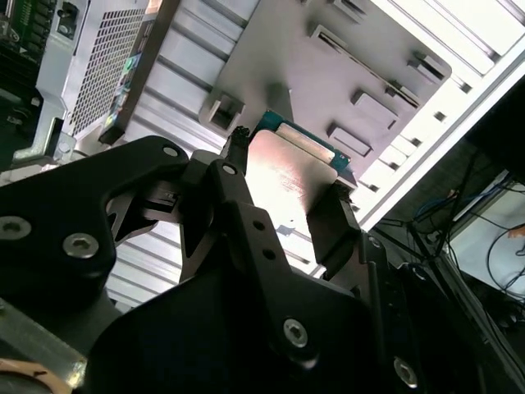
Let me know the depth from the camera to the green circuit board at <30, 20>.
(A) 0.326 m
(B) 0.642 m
A
